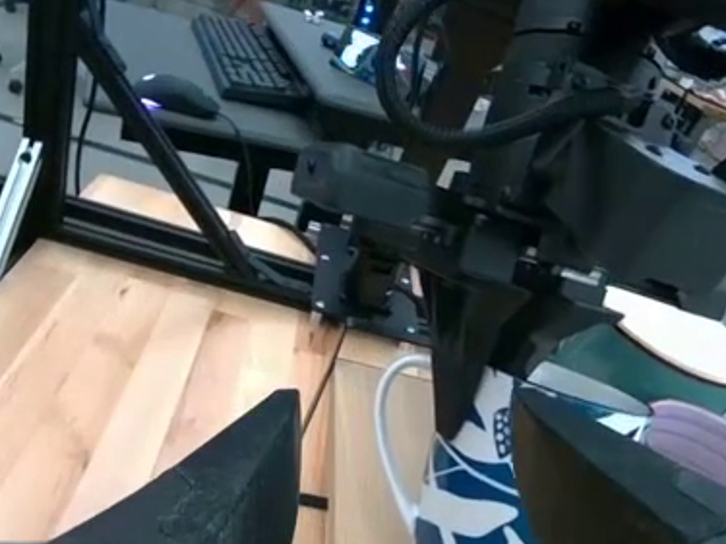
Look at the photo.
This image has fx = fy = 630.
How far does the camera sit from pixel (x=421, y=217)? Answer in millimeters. 213 mm.
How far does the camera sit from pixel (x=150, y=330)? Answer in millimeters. 604 mm.
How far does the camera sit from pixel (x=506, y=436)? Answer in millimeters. 255 mm.
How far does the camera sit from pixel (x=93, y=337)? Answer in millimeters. 568 mm.
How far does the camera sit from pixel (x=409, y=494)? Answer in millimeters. 337 mm.
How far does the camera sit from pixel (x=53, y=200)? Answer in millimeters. 648 mm.
